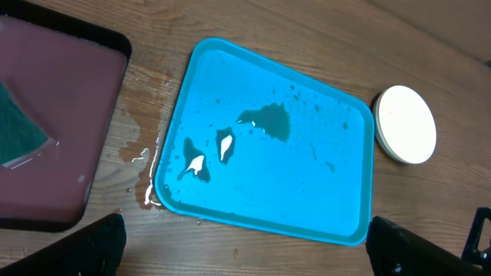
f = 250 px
the green sponge at pixel (14,123) lateral offset from jaws (millimeters; positive means right) = -271
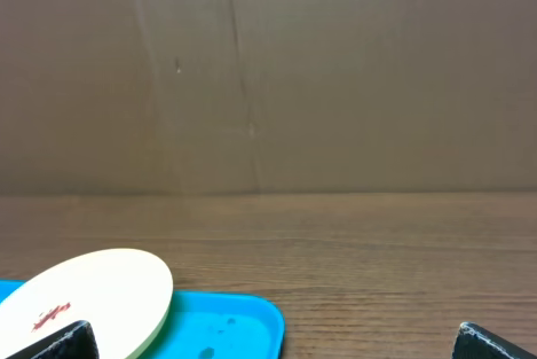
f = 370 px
the yellow-green plate at pixel (70,310) lateral offset from jaws (millimeters; positive means right) = -213
